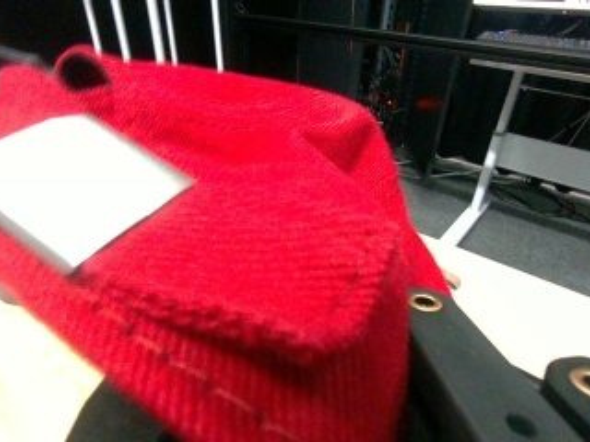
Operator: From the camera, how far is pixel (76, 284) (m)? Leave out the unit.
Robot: 0.056
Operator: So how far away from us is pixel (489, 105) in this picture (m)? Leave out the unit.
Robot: 1.969
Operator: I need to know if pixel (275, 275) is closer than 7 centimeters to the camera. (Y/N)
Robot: Y
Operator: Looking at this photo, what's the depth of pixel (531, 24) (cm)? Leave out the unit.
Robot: 143.7
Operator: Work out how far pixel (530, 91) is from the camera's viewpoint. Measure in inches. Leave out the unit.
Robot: 67.8
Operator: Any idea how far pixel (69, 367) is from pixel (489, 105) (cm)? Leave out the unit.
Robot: 208.5
